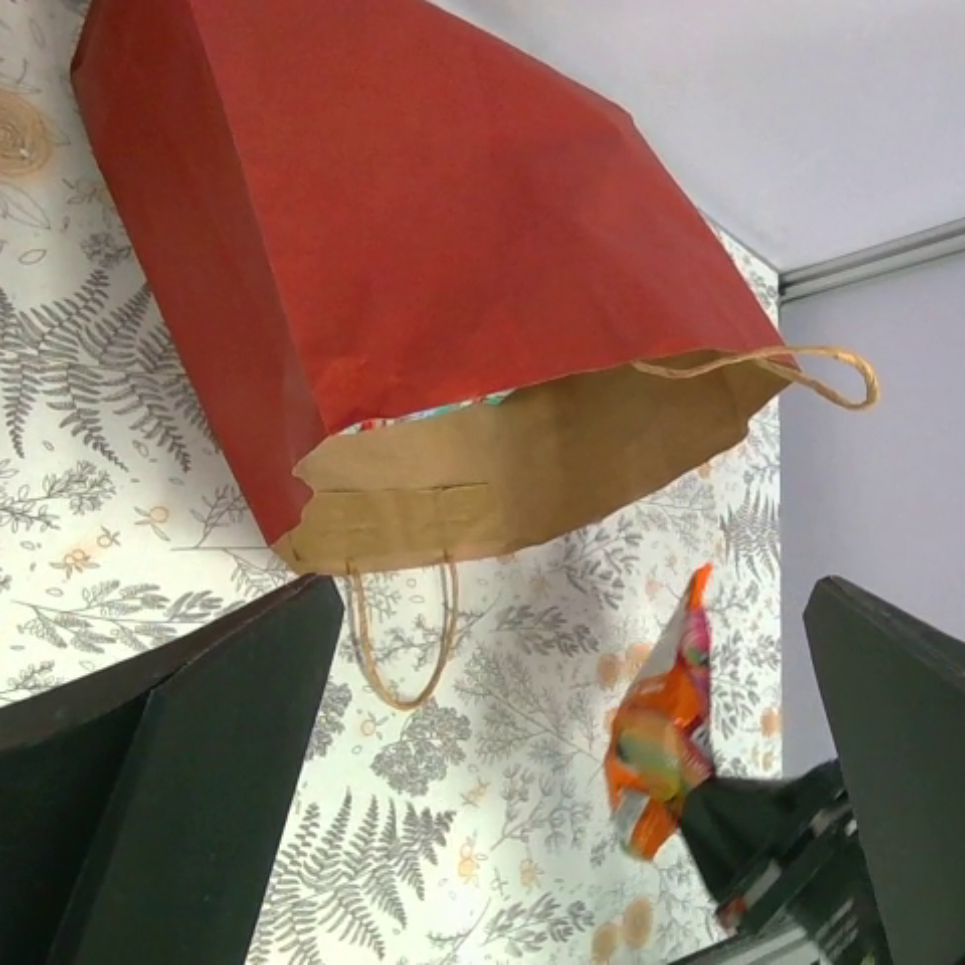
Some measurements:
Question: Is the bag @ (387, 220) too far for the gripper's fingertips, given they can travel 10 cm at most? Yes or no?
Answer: Yes.

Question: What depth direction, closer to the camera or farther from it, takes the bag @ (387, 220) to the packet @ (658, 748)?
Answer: Farther.

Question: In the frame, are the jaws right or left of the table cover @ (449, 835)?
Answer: Right.

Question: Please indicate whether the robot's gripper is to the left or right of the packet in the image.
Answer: Left.

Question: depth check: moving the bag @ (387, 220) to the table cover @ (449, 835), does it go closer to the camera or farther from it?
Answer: Farther.

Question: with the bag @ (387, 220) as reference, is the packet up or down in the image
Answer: Down.

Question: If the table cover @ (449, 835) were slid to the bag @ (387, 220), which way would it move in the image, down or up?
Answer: Up.

